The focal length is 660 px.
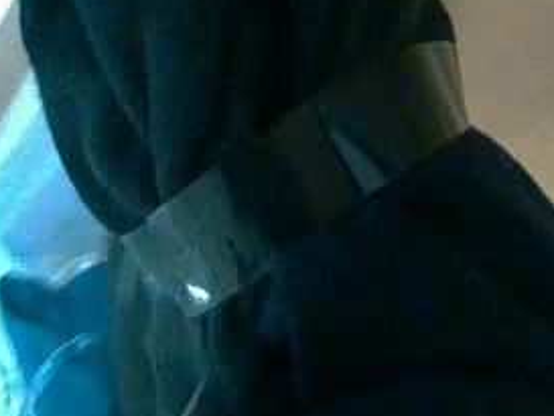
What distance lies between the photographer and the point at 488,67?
318mm

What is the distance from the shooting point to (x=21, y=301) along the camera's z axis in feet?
1.716

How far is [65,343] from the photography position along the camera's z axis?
50.2cm

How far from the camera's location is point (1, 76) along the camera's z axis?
2.276 feet
